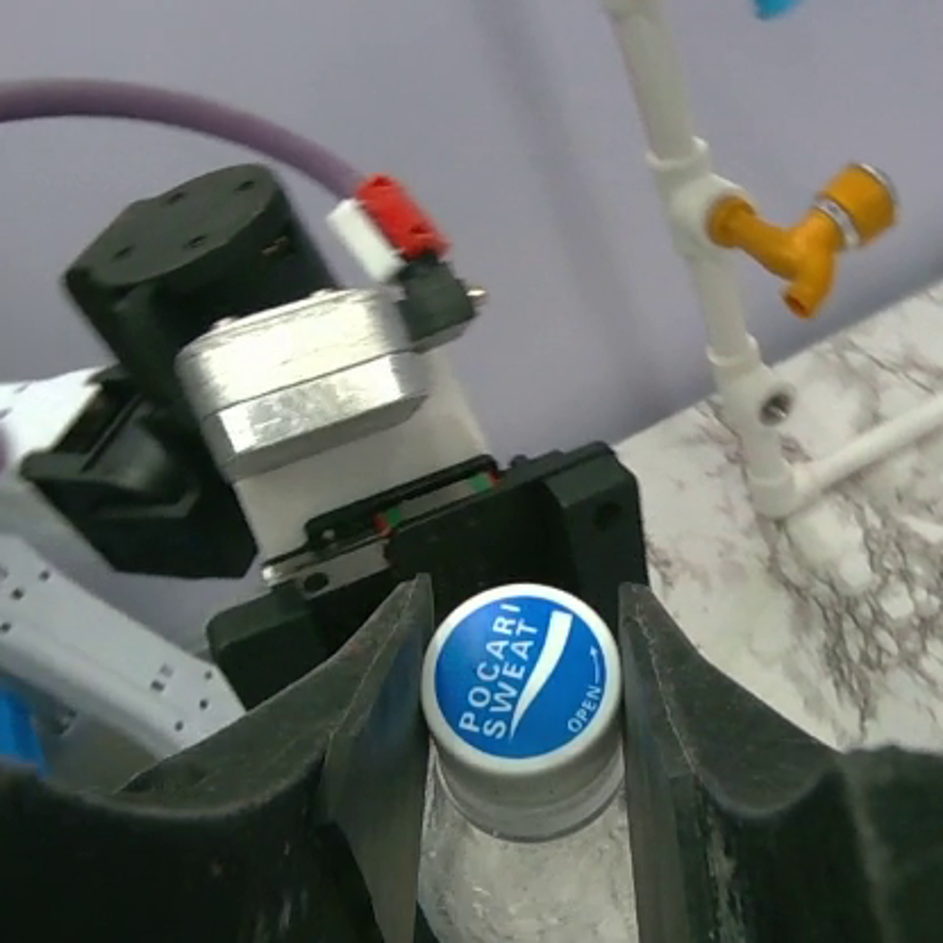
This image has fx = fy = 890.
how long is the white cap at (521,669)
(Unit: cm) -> Best guess, 3.9 cm.
